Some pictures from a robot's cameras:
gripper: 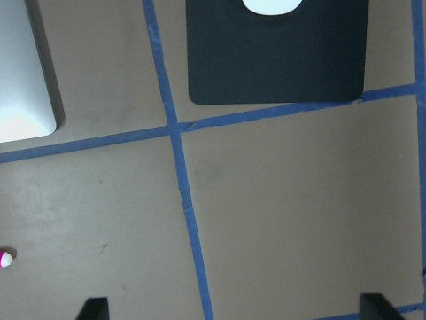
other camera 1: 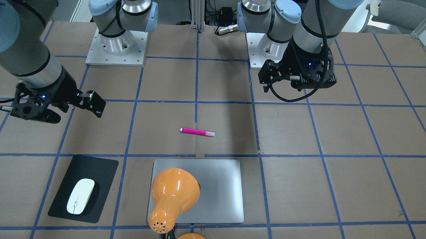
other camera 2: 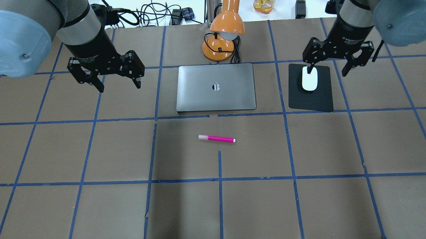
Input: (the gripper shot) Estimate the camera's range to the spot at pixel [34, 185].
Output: 16.0 inches
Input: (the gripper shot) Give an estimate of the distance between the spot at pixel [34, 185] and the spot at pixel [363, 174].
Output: 12.9 inches
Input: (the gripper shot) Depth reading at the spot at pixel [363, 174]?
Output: 16.3 inches
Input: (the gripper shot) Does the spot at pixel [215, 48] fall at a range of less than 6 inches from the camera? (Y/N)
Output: N
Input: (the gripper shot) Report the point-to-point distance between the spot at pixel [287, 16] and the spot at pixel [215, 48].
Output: 2.8 inches
